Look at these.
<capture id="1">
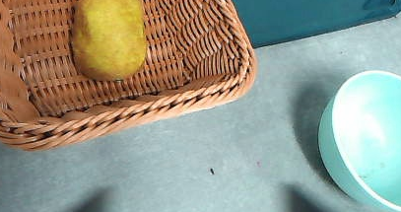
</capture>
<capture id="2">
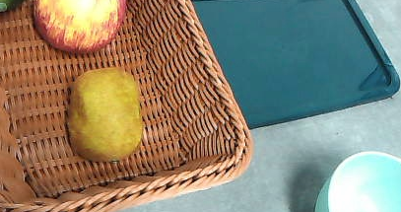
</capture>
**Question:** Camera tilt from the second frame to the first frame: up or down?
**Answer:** Down

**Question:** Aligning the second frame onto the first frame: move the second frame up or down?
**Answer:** Up

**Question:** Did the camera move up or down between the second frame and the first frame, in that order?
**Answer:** Down

